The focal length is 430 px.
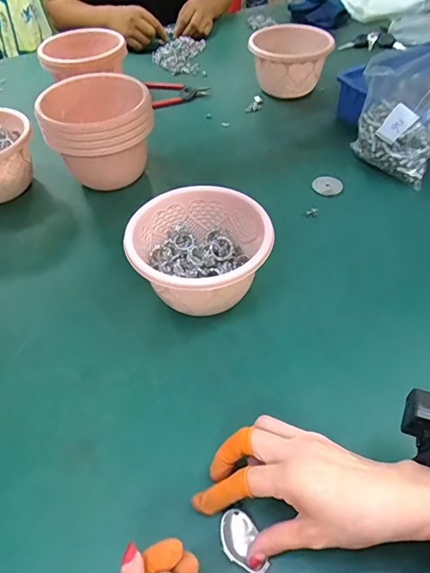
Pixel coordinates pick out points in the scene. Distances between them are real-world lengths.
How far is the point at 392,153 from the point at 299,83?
0.882 feet

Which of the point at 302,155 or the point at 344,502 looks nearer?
the point at 344,502

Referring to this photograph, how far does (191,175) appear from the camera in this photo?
0.665 metres

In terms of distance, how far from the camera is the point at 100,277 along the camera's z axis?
52.5 centimetres

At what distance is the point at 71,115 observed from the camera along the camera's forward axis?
61.0 cm

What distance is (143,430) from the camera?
0.389 m

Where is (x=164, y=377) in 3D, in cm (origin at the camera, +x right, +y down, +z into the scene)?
(-5.0, 9.0, 41.9)

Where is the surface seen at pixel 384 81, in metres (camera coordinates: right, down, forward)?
(0.234, -0.284, 0.588)

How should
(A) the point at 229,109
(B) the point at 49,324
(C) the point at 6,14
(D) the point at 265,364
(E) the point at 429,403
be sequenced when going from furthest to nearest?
(C) the point at 6,14 → (A) the point at 229,109 → (B) the point at 49,324 → (D) the point at 265,364 → (E) the point at 429,403

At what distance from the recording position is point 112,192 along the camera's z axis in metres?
0.633

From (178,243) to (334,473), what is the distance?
0.303 m

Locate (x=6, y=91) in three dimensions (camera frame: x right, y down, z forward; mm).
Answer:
(-426, -398, 869)

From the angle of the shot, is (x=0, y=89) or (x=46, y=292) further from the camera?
(x=0, y=89)

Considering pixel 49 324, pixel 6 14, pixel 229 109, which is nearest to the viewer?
pixel 49 324

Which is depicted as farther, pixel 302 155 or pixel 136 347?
pixel 302 155

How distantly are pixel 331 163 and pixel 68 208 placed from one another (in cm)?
40.7

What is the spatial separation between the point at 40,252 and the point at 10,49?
7.593ft

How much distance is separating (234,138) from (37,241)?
36.9 centimetres

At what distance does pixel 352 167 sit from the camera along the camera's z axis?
0.659m

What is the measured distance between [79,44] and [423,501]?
86.5 cm

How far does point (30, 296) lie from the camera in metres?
0.506

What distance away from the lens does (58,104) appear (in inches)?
23.38

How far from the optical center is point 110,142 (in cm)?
56.5
